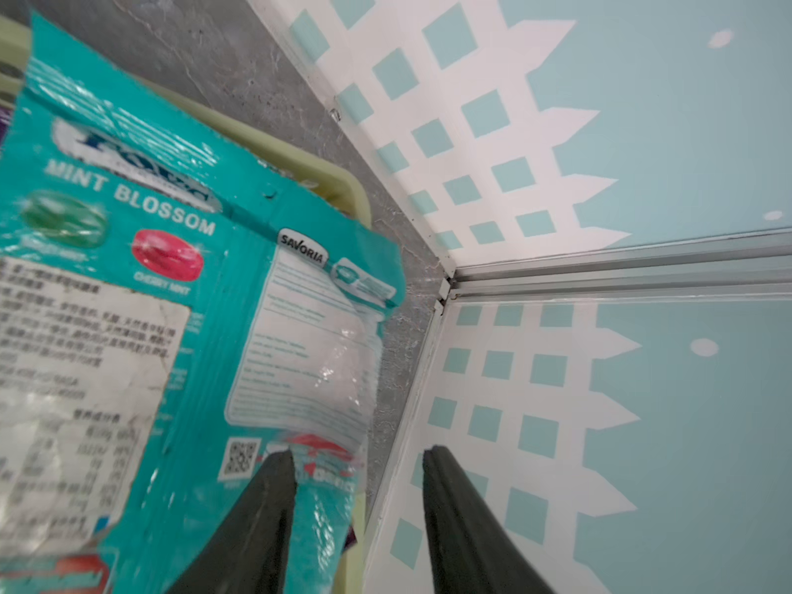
Input: Report the teal bag seen at x=163, y=304's offset above or below the gripper's aim line in the gripper frame. Roughly is fine.
Output: 0.04 meters up
Input: Along the approach direction, how far must the gripper still advance to reach the teal bag seen at x=163, y=304? Roughly is fine.
Output: 0.02 meters
Input: How far must the arm move sideways so the gripper is aligned with the teal bag seen at x=163, y=304? Roughly is fine.
Output: 0.06 meters left
